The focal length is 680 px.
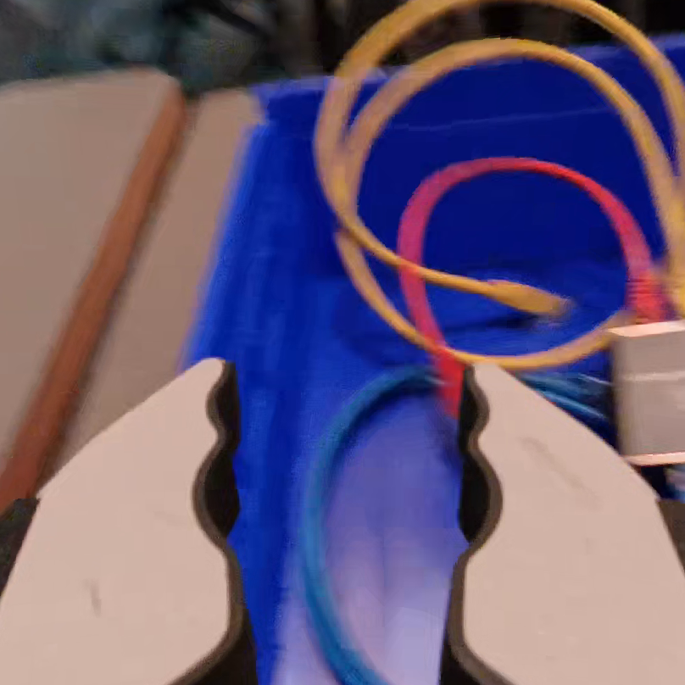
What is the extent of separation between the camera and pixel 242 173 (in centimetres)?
31.3

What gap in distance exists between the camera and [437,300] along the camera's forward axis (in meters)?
0.370

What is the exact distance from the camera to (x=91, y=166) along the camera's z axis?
479 mm

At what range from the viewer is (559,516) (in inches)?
3.36

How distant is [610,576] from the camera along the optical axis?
76 millimetres

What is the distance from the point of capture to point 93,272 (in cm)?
39.9

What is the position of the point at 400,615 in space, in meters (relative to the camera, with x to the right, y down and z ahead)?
(0.022, 0.106, 0.246)

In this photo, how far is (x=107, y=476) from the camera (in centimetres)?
9.4

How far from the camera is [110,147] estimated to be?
0.496 meters

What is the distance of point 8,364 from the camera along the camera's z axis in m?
0.344
